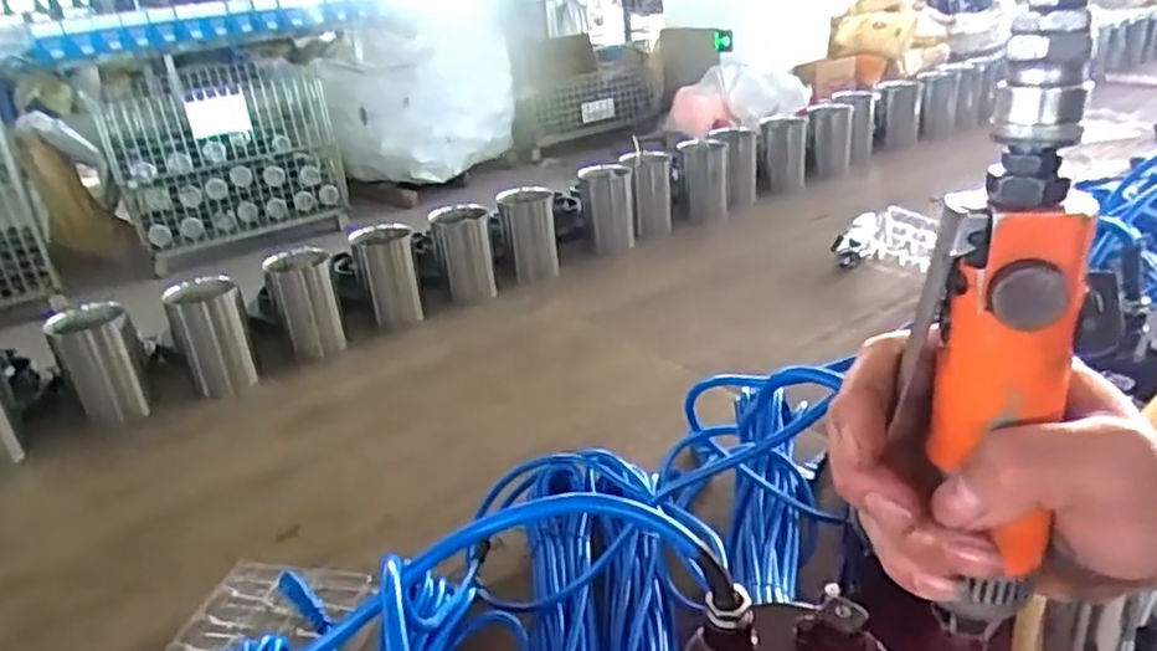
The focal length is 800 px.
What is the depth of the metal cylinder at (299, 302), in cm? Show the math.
Edges: (293, 248), (315, 360)
Actual size ≈ 16.2 cm
Apparent size = sqrt((315 - 293)^2 + (360 - 248)^2) = 114 px
Distance = focal length * actual size / apparent size = 800 * 16.2 / 114 = 113.7 cm
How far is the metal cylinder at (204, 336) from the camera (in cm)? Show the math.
Edges: (195, 277), (230, 395)
Actual size ≈ 16.2 cm
Apparent size = sqrt((230 - 195)^2 + (395 - 277)^2) = 123 px
Distance = focal length * actual size / apparent size = 800 * 16.2 / 123 = 105.4 cm
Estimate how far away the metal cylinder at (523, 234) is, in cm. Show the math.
Edges: (521, 186), (539, 280)
Actual size ≈ 15.8 cm
Apparent size = sqrt((539 - 521)^2 + (280 - 186)^2) = 96 px
Distance = focal length * actual size / apparent size = 800 * 15.8 / 96 = 131.7 cm
